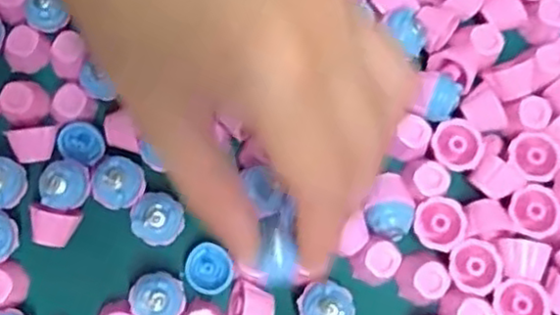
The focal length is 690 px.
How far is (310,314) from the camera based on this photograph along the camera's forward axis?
0.872 feet

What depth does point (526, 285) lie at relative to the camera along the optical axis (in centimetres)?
28.2

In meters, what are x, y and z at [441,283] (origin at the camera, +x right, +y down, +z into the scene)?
(0.060, 0.048, 0.277)

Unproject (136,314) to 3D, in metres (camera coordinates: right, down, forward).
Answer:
(-0.056, 0.060, 0.261)

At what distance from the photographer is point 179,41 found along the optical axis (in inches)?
6.91

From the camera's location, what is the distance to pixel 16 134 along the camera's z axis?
26.4 cm

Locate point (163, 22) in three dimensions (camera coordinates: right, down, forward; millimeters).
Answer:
(-31, -35, 175)

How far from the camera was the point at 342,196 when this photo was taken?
0.646 feet

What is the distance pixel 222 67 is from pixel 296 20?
2.2 cm

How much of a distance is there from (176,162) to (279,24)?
0.055 meters

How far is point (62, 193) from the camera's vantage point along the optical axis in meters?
0.259

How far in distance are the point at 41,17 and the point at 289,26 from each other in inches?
5.70

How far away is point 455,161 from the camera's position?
289mm

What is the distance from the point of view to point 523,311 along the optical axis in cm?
28.1

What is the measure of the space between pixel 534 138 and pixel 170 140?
0.550 ft

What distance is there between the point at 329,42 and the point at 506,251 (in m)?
0.146

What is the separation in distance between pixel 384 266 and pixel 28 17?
0.575ft

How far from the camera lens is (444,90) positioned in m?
0.290
